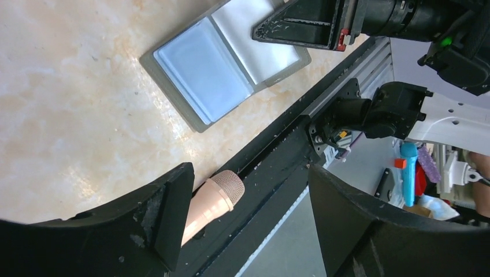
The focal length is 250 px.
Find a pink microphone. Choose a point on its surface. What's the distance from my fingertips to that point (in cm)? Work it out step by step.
Where the fingertips would meet: pixel (249, 171), depth ~ 14.9 cm
Pink microphone: pixel (218, 195), depth ~ 29.7 cm
Forward = object depth - fingertip depth = 29.7 - 14.9 = 14.8 cm
Right of the fingertips ~ -3.6 cm
Down from the fingertips ~ 4.9 cm
Straight-line distance = sqrt(forward**2 + right**2 + down**2) = sqrt(14.8**2 + (-3.6)**2 + 4.9**2) = 16.0 cm
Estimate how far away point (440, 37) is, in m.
0.260
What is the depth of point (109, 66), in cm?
23.3
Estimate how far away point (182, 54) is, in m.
0.267
